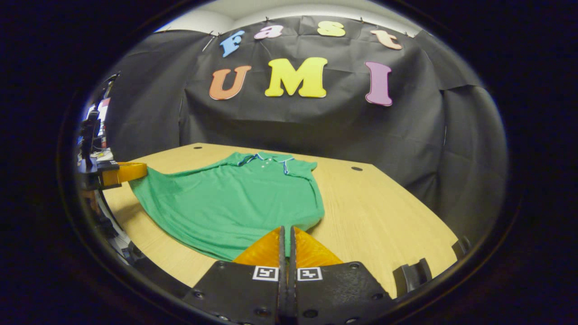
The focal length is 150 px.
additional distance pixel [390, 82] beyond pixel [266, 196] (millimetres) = 164
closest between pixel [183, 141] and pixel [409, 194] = pixel [409, 194]
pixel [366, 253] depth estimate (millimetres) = 169
